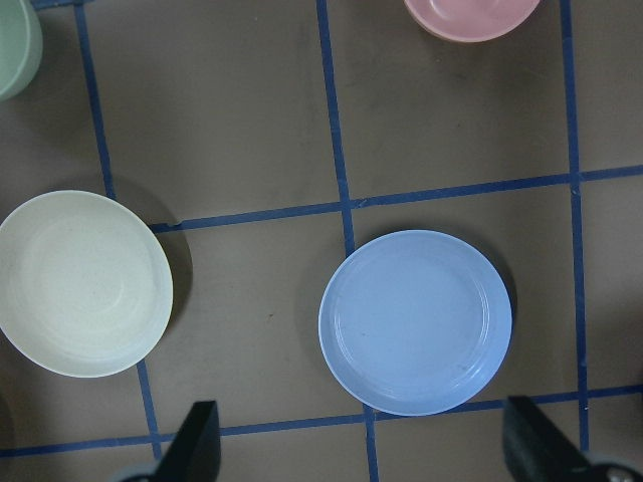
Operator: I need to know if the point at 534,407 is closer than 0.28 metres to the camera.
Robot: yes
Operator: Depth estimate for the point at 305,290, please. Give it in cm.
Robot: About 50.4 centimetres.
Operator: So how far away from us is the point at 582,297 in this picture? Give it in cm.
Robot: The camera is 49.8 centimetres from the point at 582,297.
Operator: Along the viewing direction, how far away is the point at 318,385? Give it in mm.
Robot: 518 millimetres, roughly.
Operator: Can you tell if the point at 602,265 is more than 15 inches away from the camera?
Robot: yes
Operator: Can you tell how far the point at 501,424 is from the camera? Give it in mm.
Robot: Approximately 521 millimetres.
